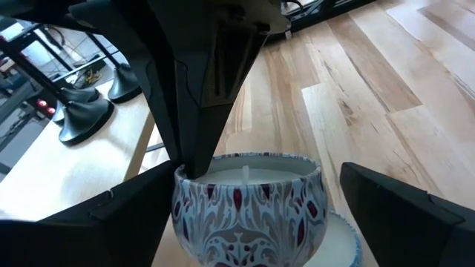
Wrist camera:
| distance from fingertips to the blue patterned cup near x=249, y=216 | 0.036 meters |
